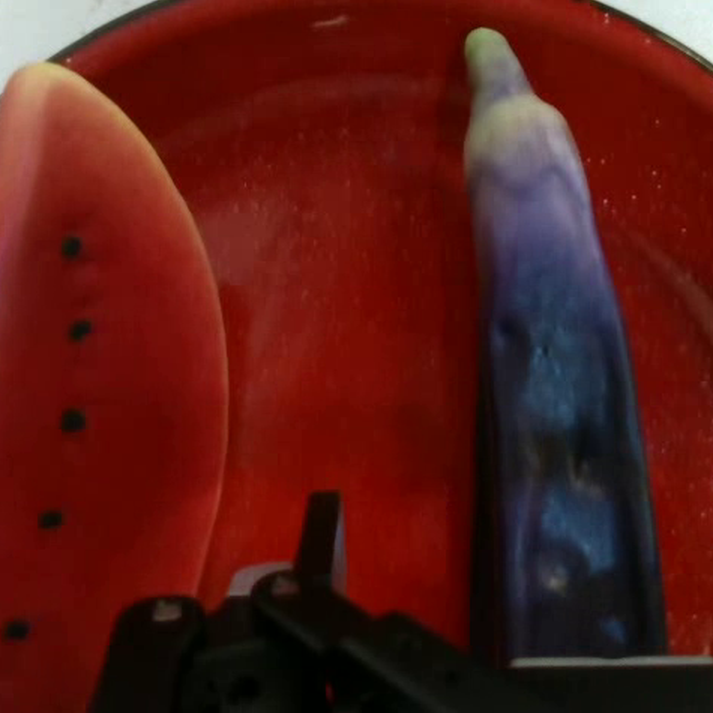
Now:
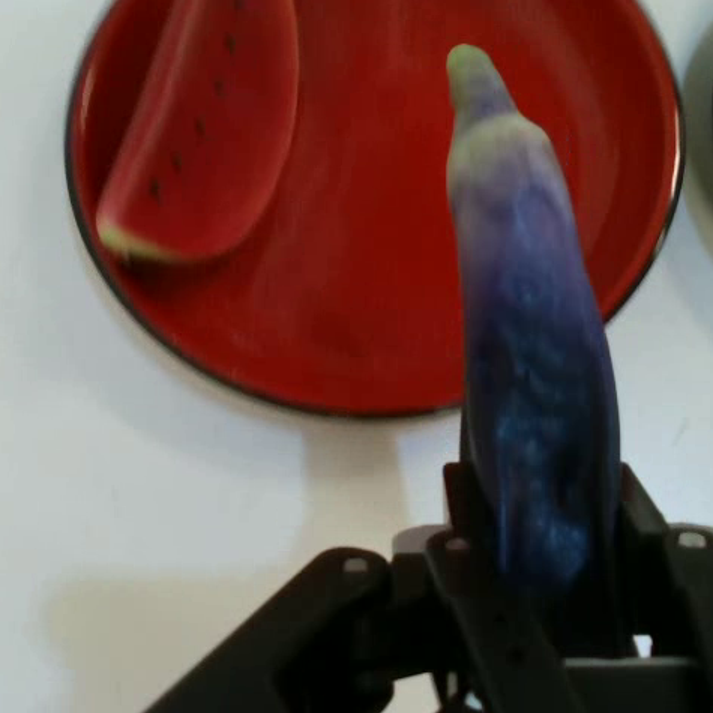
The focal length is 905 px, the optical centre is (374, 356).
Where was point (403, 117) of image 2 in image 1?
[420, 425]
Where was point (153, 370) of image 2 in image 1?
out of view
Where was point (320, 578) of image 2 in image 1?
on the gripper
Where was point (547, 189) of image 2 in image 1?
moved
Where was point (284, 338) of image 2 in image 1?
out of view
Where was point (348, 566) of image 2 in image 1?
on the gripper
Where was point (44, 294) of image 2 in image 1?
out of view
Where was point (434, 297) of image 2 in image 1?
out of view
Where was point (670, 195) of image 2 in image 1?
out of view
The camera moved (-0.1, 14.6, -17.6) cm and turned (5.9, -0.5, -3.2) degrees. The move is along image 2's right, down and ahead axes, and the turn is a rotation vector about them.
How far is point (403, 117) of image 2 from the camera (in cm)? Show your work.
Same point in image 1: (420, 425)
Lens distortion: small
Corrected for the turn = (420, 425) rotated by (-5.9, 0.5, 3.2) degrees = (422, 523)
Shift in y = 523 - 117 = 406 px
Pixels from centre = 523 - 356 = 167 px
Depth = (focal length * move down - pixels from centre * move ahead) / shift = (905 * 14.6 - 167 * (-17.6)) / 406 = (13213 - (-2939.2)) / 406 = 16152.2 / 406 = 39.8 cm
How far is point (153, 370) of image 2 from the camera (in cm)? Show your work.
Same point in image 1: out of view, so can't triangulate
Depth by eye ≈ 37.2 cm
